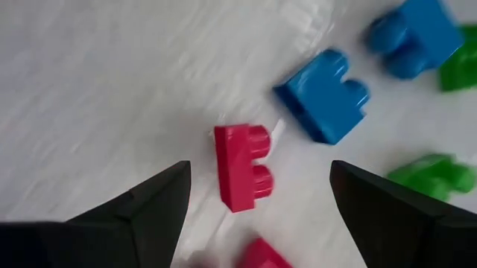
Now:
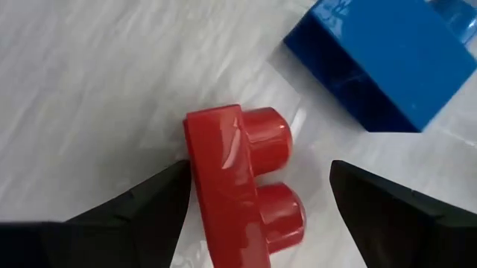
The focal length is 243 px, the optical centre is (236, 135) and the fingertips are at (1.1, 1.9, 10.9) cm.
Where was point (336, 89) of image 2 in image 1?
[299, 118]
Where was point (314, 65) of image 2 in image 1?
[289, 104]
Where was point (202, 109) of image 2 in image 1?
[223, 124]
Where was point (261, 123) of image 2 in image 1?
[257, 133]
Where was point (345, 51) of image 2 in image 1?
[302, 104]
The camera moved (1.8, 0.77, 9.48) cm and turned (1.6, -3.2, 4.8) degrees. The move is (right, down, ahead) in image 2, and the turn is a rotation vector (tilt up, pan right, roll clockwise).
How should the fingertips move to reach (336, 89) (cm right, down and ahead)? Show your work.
In image 1: (299, 118)
Lens distortion: small
Corrected for the turn = (299, 118) rotated by (-1.6, 3.2, -4.8) degrees = (312, 119)
Shift in y = 119 - 89 = 30 px
Pixels from centre = 119 - 135 = -16 px
Depth = (focal length · move down - pixels from centre · move ahead) / shift = (243 · 0.77 - (-16) · 9.48) / 30 = (187.11 - (-151.68)) / 30 = 338.79 / 30 = 11.3 cm
Right of the camera = (x - centre x) · depth / focal length = (336 - 236) · 11.3 / 243 = 4.7 cm
Down from the camera = (y - centre y) · depth / focal length = (89 - 135) · 11.3 / 243 = -2.1 cm
From the fingertips = (right, down, depth) - fingertips = (4.7, -2.1, 11.3) - (1.1, 1.9, 10.9) = (3.6, -4.0, 0.4) cm
If I closed now, would that point be between the fingertips? no
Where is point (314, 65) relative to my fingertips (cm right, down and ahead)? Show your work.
In image 1: (289, 104)
Lens distortion: small
Corrected for the turn = (289, 104) rotated by (-1.6, 3.2, -4.8) degrees = (301, 106)
Shift in y = 106 - 65 = 41 px
Pixels from centre = 106 - 135 = -29 px
Depth = (focal length · move down - pixels from centre · move ahead) / shift = (243 · 0.77 - (-29) · 9.48) / 41 = (187.11 - (-274.92)) / 41 = 462.03 / 41 = 11.3 cm
Right of the camera = (x - centre x) · depth / focal length = (314 - 236) · 11.3 / 243 = 3.6 cm
Down from the camera = (y - centre y) · depth / focal length = (65 - 135) · 11.3 / 243 = -3.3 cm
From the fingertips = (right, down, depth) - fingertips = (3.6, -3.3, 11.3) - (1.1, 1.9, 10.9) = (2.5, -5.2, 0.4) cm
If I closed now, would that point be between the fingertips? no
